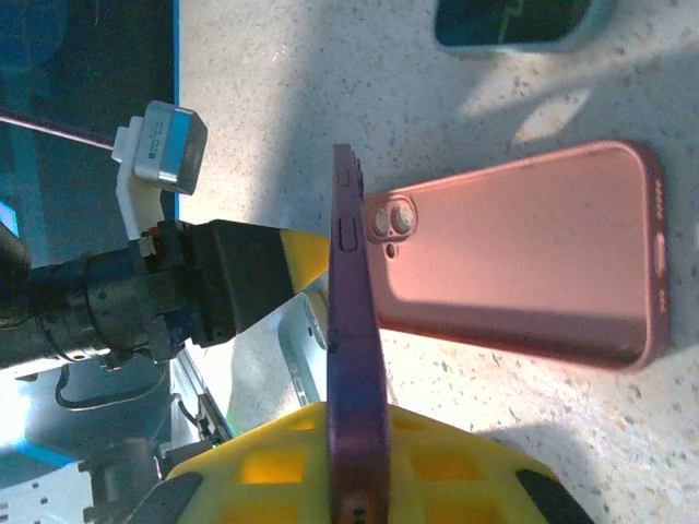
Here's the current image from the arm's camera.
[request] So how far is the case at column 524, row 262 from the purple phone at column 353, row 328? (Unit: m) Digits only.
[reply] 0.117
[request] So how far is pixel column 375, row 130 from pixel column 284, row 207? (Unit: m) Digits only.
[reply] 0.124
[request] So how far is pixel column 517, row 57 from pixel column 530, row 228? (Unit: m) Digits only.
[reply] 0.066
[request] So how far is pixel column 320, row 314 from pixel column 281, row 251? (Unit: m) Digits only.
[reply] 0.079
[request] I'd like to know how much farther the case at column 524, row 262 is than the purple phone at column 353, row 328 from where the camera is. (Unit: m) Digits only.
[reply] 0.094
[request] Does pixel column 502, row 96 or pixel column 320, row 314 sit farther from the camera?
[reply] pixel column 320, row 314
